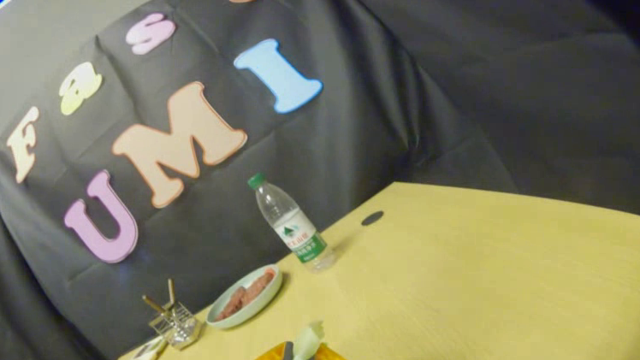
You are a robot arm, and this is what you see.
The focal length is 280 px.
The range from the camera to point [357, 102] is 81.5cm.
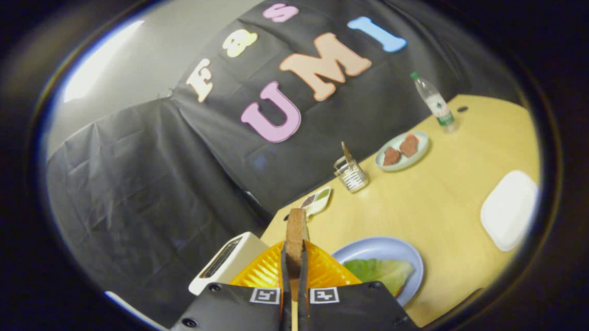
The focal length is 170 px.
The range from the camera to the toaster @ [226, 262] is 22.9cm.
